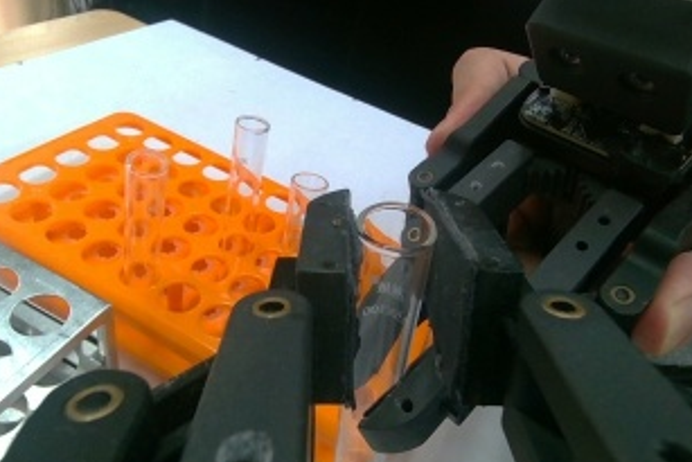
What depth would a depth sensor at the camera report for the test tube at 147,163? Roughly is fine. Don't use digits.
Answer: Eighteen centimetres
